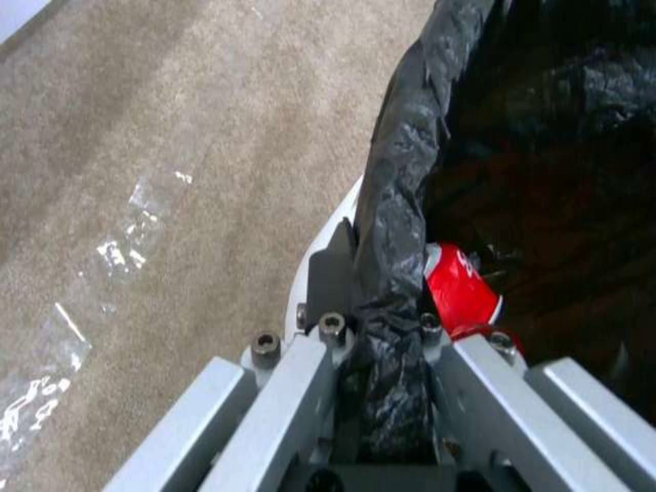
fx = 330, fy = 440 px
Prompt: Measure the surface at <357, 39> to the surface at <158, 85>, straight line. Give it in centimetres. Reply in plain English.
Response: Between the surface at <357, 39> and the surface at <158, 85>, the distance is 35.9 cm.

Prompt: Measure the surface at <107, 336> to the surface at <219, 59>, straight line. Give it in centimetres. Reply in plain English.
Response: Between the surface at <107, 336> and the surface at <219, 59>, the distance is 33.7 cm.

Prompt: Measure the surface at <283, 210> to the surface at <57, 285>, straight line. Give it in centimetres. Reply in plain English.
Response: Between the surface at <283, 210> and the surface at <57, 285>, the distance is 25.9 cm.

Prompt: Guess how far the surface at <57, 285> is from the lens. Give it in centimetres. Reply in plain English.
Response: The z-distance from the camera to the surface at <57, 285> is 34.8 cm.

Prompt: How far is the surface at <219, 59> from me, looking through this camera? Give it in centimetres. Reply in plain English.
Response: Measured from the camera, the surface at <219, 59> is 51.4 cm away.

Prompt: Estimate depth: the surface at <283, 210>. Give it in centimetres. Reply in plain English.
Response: The distance between the lens and the surface at <283, 210> is 46.1 cm.

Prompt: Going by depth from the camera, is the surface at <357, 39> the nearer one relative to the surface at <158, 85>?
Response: No

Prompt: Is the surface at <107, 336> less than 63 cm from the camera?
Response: Yes

